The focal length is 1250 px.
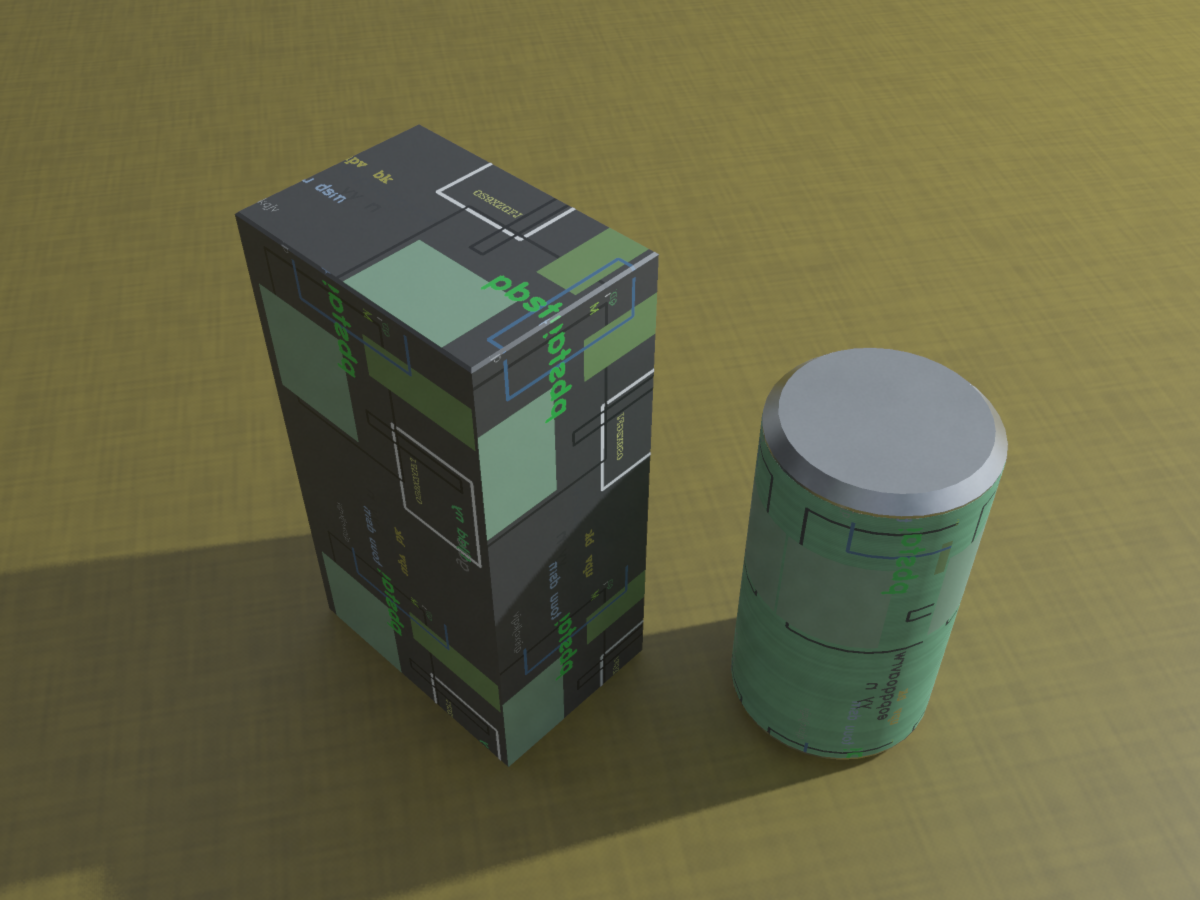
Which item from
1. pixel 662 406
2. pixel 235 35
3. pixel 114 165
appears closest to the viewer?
pixel 662 406

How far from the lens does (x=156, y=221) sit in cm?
61.8

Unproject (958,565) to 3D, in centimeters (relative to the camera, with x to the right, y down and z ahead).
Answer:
(9.8, 3.2, 34.1)

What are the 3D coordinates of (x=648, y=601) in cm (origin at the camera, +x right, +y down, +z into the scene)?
(1.7, 5.4, 44.7)

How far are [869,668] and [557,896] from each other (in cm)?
11.4

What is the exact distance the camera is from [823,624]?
1.156ft

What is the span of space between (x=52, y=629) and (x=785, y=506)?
267 mm

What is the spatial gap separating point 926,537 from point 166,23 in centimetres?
64.0

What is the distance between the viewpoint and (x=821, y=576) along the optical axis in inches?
13.38

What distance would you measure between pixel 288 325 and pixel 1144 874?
0.297 metres

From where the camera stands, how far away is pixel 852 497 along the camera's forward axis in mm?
318

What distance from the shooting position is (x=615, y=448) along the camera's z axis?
34.7cm

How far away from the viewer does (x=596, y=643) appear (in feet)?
1.314

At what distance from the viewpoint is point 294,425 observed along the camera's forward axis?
375 mm

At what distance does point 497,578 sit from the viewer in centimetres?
33.5

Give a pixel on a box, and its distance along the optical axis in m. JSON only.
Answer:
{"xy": [465, 423], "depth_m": 0.296}

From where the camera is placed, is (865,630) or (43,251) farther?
(43,251)

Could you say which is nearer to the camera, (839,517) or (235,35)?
(839,517)
